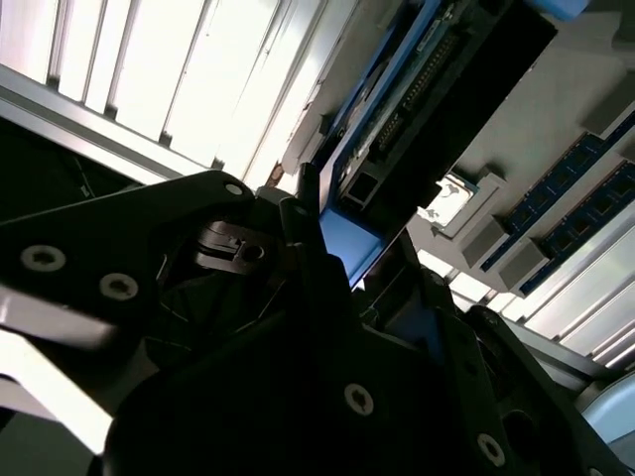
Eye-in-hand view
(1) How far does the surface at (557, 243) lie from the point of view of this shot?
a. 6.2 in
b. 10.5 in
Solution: b
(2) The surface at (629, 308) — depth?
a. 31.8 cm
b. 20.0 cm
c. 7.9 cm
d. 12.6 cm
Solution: a
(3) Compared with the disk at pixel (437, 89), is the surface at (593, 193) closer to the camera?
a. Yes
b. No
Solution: b
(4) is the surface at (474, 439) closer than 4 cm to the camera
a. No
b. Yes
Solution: a
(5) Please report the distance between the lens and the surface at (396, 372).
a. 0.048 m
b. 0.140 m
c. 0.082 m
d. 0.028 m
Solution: c
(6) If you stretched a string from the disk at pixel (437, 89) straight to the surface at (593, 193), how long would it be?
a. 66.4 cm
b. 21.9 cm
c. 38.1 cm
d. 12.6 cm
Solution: b
